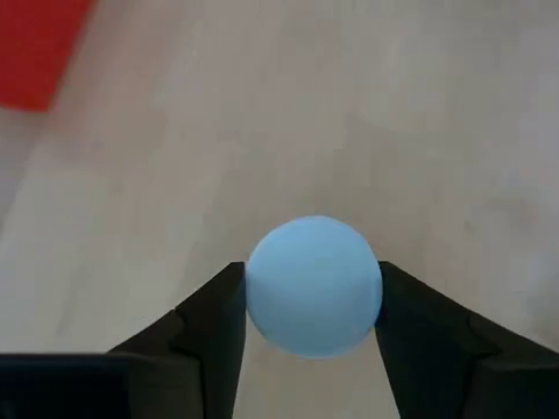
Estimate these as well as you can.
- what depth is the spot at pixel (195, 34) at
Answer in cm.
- 17.5 cm.
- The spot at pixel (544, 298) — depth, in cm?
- 15.6 cm.
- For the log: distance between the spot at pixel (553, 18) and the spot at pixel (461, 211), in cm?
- 9.0 cm.
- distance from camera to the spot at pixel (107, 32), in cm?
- 17.8 cm.
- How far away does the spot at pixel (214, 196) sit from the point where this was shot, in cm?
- 16.9 cm.
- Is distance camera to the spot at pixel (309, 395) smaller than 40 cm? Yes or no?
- Yes.
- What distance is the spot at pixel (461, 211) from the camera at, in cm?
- 16.1 cm.
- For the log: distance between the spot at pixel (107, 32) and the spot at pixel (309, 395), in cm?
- 19.2 cm.
